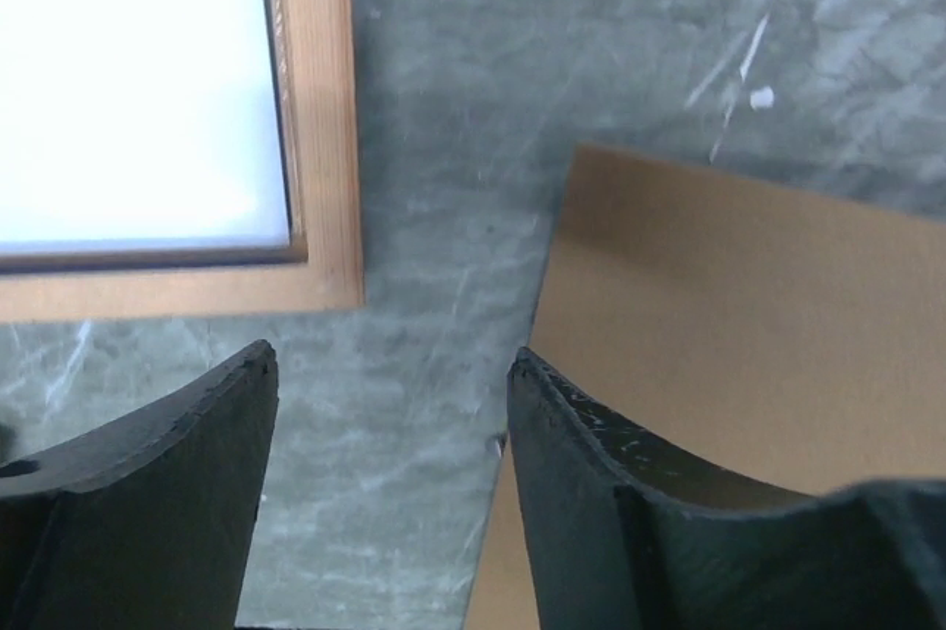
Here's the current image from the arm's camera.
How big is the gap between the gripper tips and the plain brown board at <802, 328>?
11.1 cm

